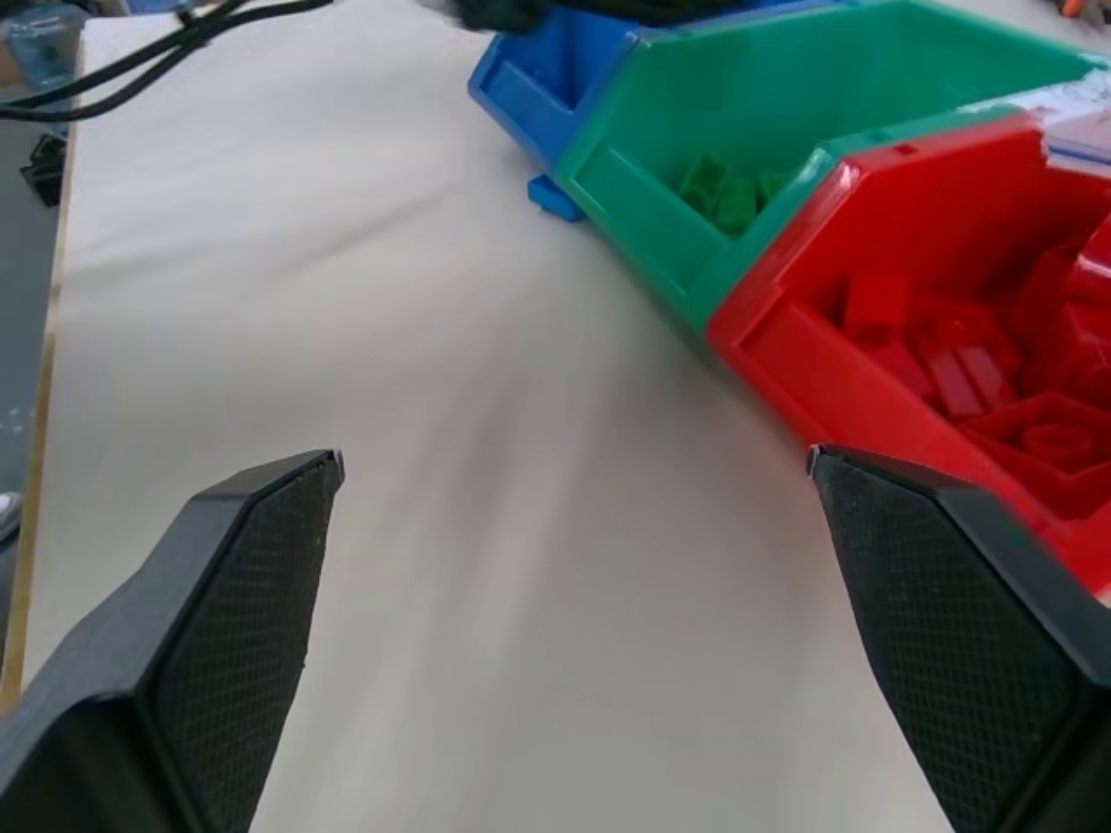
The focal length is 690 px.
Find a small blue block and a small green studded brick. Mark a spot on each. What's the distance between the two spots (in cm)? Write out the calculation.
Small blue block: pixel (552, 200), depth ≈ 33.2 cm
Small green studded brick: pixel (700, 190), depth ≈ 30.6 cm
Gap in the image plane ≈ 6.6 cm
Depth gap = 33.2 - 30.6 = 2.6 cm
Straight-line distance = sqrt(gap in the image plane^2 + depth gap^2) = sqrt(6.6^2 + 2.6^2) = 7.1 cm
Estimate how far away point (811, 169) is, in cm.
21.4
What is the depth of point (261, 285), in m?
0.313
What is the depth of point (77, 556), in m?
0.207
